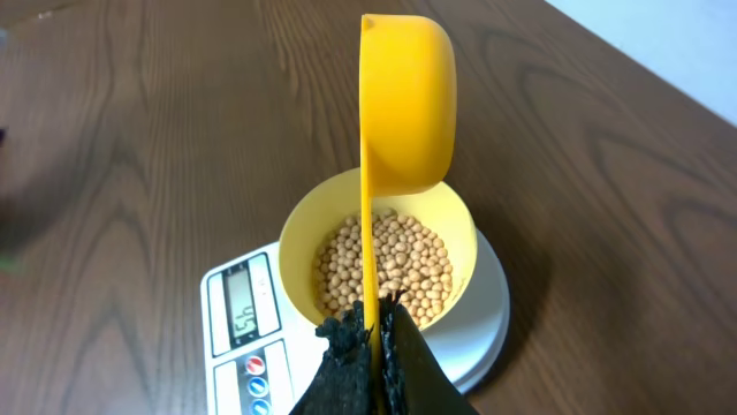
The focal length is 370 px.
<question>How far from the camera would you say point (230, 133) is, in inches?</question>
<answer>16.9 in</answer>
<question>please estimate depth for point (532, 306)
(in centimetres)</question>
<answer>26.9 cm</answer>
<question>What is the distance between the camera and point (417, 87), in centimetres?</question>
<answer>10.9 cm</answer>
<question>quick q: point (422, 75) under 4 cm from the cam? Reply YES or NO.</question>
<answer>NO</answer>
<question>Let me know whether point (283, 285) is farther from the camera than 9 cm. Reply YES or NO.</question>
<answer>YES</answer>
